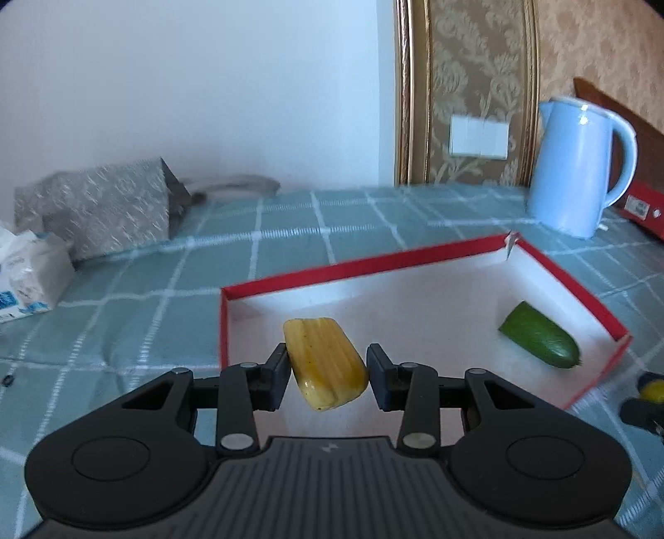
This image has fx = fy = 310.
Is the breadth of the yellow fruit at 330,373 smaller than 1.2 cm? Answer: No.
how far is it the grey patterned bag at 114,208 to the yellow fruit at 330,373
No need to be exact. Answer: 40 cm.
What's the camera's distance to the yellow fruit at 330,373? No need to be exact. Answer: 12 cm.
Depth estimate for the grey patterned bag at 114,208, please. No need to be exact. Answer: 35 cm.
